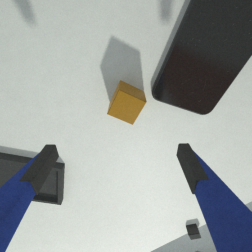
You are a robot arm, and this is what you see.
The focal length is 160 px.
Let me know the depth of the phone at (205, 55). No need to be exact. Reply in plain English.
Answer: The phone at (205, 55) sits about 6 inches away.
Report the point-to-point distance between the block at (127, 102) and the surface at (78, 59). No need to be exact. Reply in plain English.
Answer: Approximately 3 inches.
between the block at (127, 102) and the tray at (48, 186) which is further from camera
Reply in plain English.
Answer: The tray is the more distant one.
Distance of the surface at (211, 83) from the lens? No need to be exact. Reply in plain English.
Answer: About 7 inches from the camera.
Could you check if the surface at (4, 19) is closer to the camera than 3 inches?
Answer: no
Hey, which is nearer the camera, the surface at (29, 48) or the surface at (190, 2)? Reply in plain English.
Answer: It's the surface at (190, 2).
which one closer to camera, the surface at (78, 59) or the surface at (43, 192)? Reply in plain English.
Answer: Should be the surface at (78, 59).
